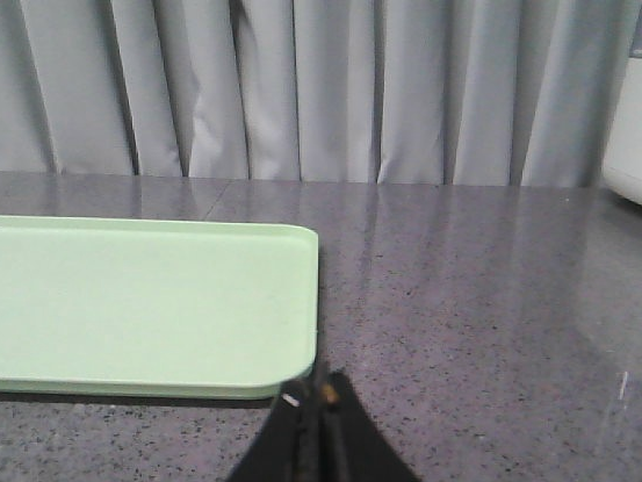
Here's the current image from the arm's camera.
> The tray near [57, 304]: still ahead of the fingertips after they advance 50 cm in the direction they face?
no
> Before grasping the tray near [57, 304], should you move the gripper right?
no
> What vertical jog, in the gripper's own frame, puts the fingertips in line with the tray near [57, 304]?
9.0 cm down
